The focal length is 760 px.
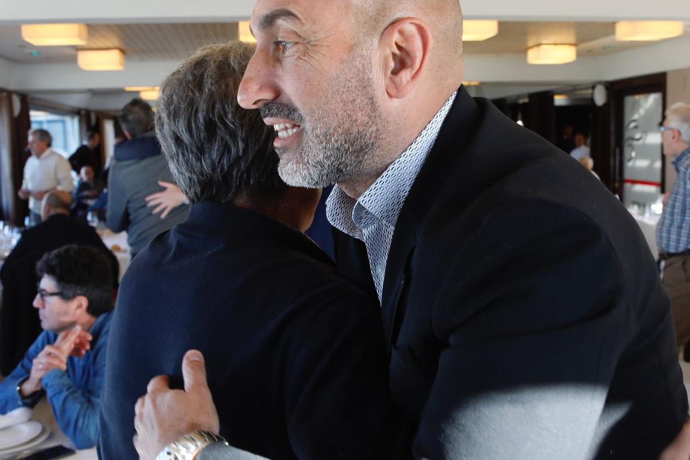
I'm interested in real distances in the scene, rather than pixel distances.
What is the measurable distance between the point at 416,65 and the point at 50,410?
213cm

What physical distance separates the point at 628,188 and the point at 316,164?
13317mm

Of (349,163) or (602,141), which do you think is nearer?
(349,163)

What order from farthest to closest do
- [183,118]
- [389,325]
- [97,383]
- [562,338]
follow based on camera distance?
[97,383] → [183,118] → [389,325] → [562,338]

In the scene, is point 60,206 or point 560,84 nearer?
point 60,206

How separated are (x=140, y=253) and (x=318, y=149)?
1.06ft

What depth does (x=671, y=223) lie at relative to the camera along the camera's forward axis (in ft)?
14.5

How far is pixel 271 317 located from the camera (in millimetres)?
952

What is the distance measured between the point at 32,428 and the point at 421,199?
185 centimetres

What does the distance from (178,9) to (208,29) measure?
347 centimetres

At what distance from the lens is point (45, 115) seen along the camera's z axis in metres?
17.0

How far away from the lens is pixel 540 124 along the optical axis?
16296 mm

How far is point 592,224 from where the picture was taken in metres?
0.74

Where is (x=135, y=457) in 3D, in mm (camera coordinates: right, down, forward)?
(-289, 313, 1056)

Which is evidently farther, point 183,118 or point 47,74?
point 47,74

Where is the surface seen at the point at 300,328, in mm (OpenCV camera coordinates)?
(-54, 121, 944)

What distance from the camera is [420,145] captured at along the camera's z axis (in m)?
0.94

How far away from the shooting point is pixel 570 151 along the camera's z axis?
14.8 m

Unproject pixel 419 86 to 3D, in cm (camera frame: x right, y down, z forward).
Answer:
(9, -17, 93)

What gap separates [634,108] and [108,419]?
515 inches

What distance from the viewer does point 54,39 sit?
7194 millimetres

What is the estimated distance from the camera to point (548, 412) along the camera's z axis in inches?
27.9

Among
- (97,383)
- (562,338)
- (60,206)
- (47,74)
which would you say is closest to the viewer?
(562,338)
